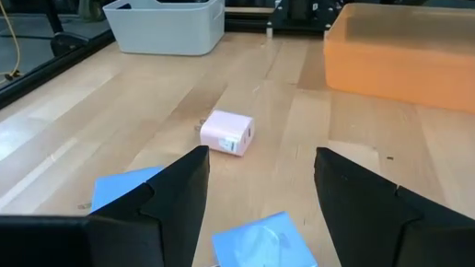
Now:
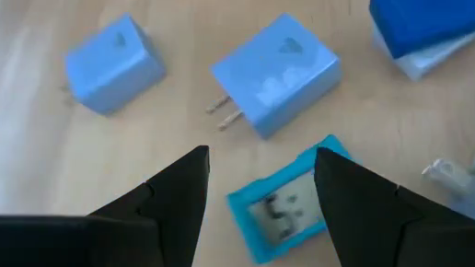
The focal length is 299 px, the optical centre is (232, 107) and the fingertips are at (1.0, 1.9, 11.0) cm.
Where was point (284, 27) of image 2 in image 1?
[280, 223]
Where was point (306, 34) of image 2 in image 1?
[296, 236]
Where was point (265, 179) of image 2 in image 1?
out of view
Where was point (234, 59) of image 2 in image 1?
[232, 233]
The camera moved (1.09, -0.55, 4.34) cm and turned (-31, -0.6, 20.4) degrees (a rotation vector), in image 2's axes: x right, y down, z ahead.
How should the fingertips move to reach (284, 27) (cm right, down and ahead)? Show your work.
Same point in image 1: (280, 223)
Lens distortion: small
Without the rotation = (280, 223) rotated by (31, 0.6, -20.4) degrees = (289, 35)
Disparity in y = 35 - 27 = 8 px, too small to triangulate
Estimated depth ~ 16.3 cm
Right of the camera = (x - centre x) * depth / focal length = (284 - 232) * 16.3 / 299 = 2.8 cm
Down from the camera = (y - centre y) * depth / focal length = (27 - 107) * 16.3 / 299 = -4.4 cm
From the fingertips = (right, down, depth) - fingertips = (2.8, -4.4, 16.3) - (1.0, 1.9, 11.0) = (1.8, -6.3, 5.3) cm
Is that point where the fingertips would close? no
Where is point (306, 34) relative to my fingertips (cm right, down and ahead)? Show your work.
Same point in image 1: (296, 236)
Lens distortion: small
Without the rotation = (296, 236) rotated by (31, 0.6, -20.4) degrees = (306, 41)
Disparity in y = 41 - 34 = 7 px, too small to triangulate
Estimated depth ~ 15.7 cm
Right of the camera = (x - centre x) * depth / focal length = (306 - 232) * 15.7 / 299 = 3.9 cm
Down from the camera = (y - centre y) * depth / focal length = (34 - 107) * 15.7 / 299 = -3.8 cm
From the fingertips = (right, down, depth) - fingertips = (3.9, -3.8, 15.7) - (1.0, 1.9, 11.0) = (2.9, -5.7, 4.7) cm
Is that point where the fingertips would close? no
